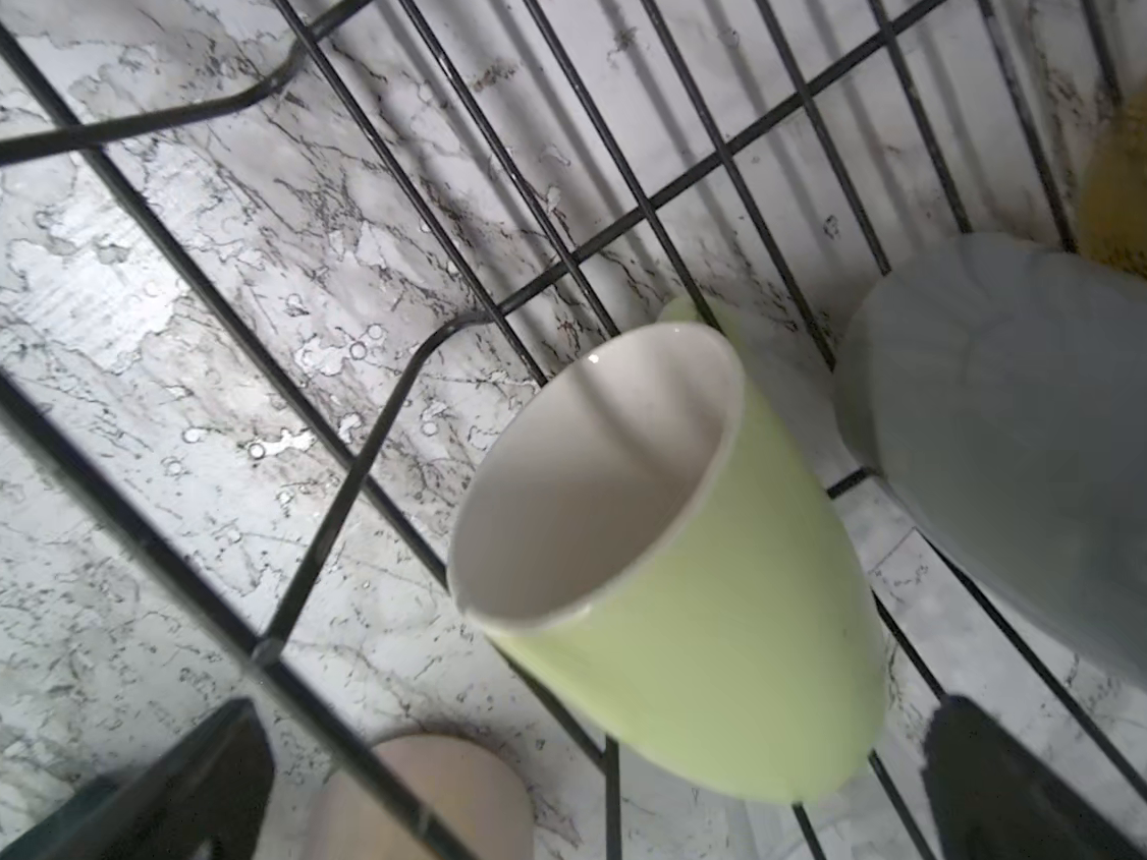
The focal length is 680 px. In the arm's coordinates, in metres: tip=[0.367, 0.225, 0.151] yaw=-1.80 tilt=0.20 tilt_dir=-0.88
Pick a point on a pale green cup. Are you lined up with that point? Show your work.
Pale green cup: pixel (653, 565)
Spot straight below the gripper: (563, 590)
Error right in the picture ≈ 0.016 m
Error up in the picture ≈ 0.006 m
Picture right, in the arm's axes = (cos(yaw), sin(yaw)) = (cos(-1.80), sin(-1.80)) = (-0.227, -0.974)
Picture up, in the arm's axes = (-sin(yaw), cos(yaw)) = (0.974, -0.227)
Move = error right × picture right + error up × picture up = 0.016 × (-0.227, -0.974) + 0.006 × (0.974, -0.227) = (0.002, -0.017) m
Target = tip + move = (0.367, 0.225) + (0.002, -0.017) = (0.369, 0.208) m
Distance to move = √(0.002² + (-0.017)²) = 0.017 m
Lined up (within 0.02 m)? 0.017 < 0.02, so yes
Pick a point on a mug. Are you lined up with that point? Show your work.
Mug: pixel (1122, 455)
Spot straight below the gripper: (563, 590)
Error right in the picture ≈ 0.102 m
Error up in the picture ≈ 0.023 m
Picture right, in the arm's axes = (cos(yaw), sin(yaw)) = (cos(-1.80), sin(-1.80)) = (-0.227, -0.974)
Picture up, in the arm's axes = (-sin(yaw), cos(yaw)) = (0.974, -0.227)
Move = error right × picture right + error up × picture up = 0.102 × (-0.227, -0.974) + 0.023 × (0.974, -0.227) = (-0.001, -0.105) m
Target = tip + move = (0.367, 0.225) + (-0.001, -0.105) = (0.366, 0.120) m
Distance to move = √((-0.001)² + (-0.105)²) = 0.105 m
Lined up (within 0.02 m)? 0.105 ≥ 0.02, so no
